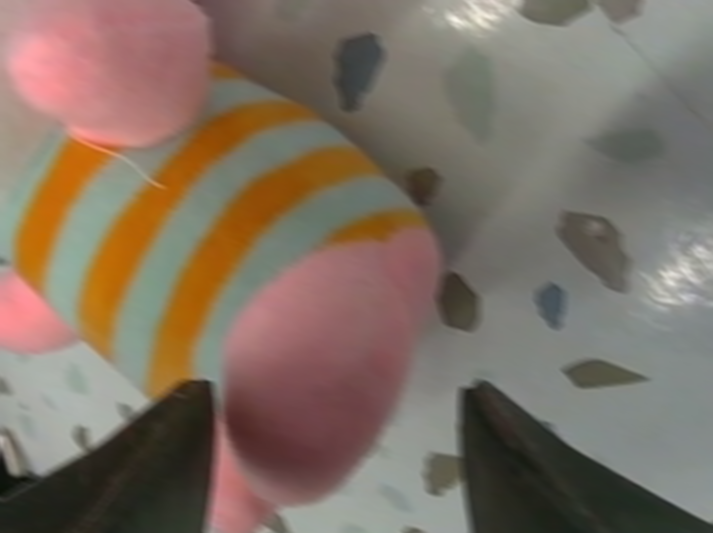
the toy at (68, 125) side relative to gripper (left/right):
Left.
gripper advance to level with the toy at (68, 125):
40 millimetres.
